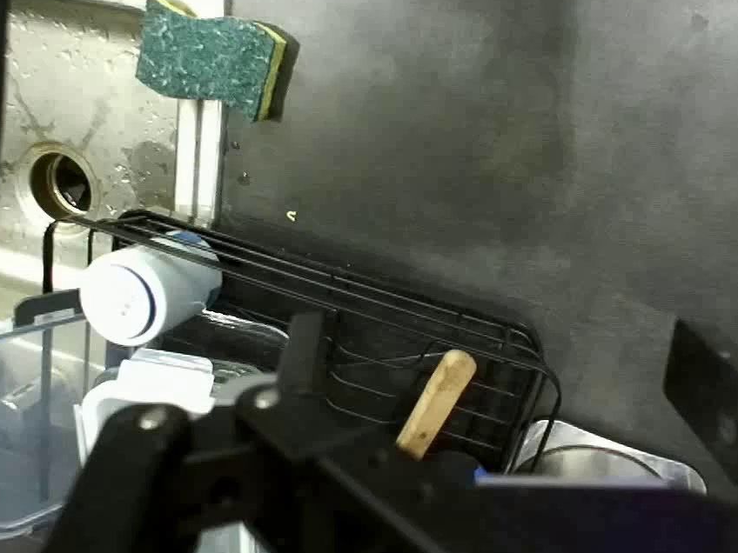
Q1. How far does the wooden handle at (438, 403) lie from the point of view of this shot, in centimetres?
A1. 50.3 cm

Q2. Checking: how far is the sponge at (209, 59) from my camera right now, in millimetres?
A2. 506 mm

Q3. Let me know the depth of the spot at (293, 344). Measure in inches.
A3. 5.4 in

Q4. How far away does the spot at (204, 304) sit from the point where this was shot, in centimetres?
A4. 52.3 cm

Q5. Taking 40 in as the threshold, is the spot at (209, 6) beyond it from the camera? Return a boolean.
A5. false

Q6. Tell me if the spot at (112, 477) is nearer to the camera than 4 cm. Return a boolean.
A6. false

